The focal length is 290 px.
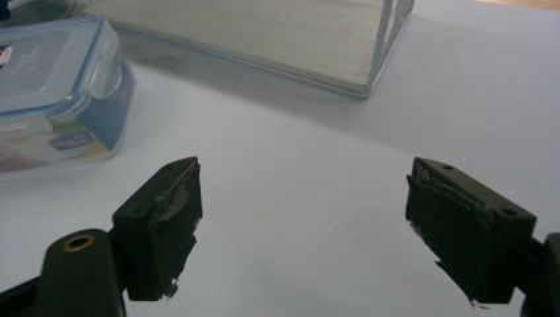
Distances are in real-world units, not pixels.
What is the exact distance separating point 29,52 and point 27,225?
13.7 centimetres

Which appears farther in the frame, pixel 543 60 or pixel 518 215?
pixel 543 60

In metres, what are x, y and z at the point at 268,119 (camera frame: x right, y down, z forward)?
(-0.010, -0.035, 0.260)

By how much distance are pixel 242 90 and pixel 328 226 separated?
16.0 centimetres

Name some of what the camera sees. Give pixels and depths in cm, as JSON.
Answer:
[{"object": "box", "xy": [52, 85], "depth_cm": 20.4}]

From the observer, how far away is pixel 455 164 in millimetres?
217

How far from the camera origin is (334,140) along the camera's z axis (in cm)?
24.0

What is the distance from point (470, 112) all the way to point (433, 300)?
0.528 feet

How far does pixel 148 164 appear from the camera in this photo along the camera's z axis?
9.56 inches

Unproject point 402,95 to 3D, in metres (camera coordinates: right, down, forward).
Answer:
(0.112, -0.057, 0.261)

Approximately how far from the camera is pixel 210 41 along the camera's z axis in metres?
0.312

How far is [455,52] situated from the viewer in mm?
287

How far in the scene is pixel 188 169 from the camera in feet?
0.289

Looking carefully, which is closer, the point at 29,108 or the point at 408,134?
the point at 29,108

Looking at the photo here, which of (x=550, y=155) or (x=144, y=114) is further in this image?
(x=144, y=114)

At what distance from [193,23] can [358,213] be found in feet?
0.942

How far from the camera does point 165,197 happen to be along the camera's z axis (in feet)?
0.239

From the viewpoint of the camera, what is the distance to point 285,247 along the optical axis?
7.61 inches
